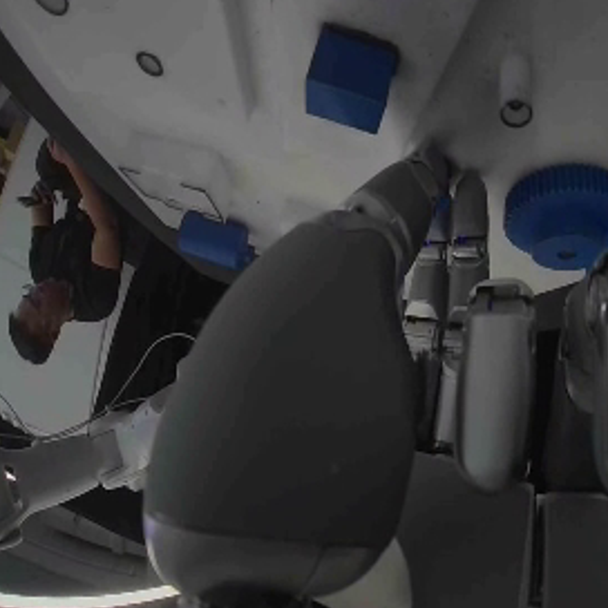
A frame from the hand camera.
At what distance from the camera does the blue toothed wheel @ (566, 215) appear? Answer in inches. Reply in plain English.
It's roughly 3.3 in from the lens.

From this vantage point, how far off is point (459, 173)? Answer in inches. Reply in plain English.
Approximately 4.5 in.

What distance is point (206, 27) from the camera at? Answer in inches. Reply in plain English.
Its depth is about 3.1 in.

Depth estimate for point (566, 173), please. Answer in inches. Reply in plain English.
3.1 in.

More than 3.3 in between the camera and point (179, 144)? Reply YES or NO.
YES

